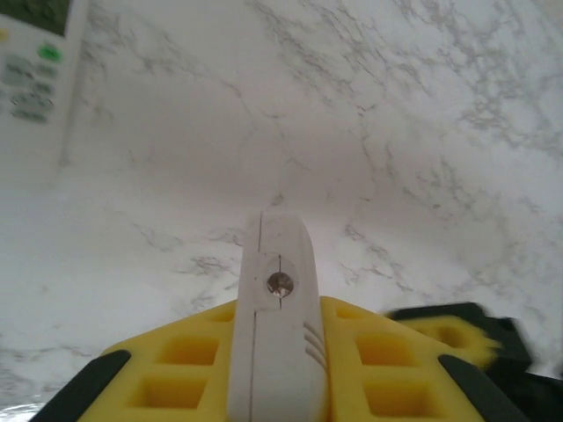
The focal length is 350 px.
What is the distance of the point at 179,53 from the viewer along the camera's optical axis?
25.1 cm

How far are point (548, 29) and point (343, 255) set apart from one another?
61.1 cm

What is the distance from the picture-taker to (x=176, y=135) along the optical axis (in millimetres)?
249

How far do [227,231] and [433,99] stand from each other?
0.310m

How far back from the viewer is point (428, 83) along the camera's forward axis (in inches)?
16.25

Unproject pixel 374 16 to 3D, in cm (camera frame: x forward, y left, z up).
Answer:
(36.3, -10.0, 20.6)

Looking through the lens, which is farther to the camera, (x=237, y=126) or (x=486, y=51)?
(x=486, y=51)

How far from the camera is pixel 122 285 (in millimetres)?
228

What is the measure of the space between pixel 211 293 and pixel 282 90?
0.589 ft

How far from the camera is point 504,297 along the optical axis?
1.644ft

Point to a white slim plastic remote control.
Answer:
[33, 83]

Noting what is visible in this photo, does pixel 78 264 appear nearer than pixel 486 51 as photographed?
Yes

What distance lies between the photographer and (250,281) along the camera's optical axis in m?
0.070

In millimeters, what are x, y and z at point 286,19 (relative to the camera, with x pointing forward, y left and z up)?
(303, -5, 168)

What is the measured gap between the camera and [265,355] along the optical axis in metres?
0.057

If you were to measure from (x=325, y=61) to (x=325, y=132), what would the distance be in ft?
0.222

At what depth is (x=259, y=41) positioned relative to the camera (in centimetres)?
28.7

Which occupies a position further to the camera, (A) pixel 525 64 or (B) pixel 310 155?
(A) pixel 525 64
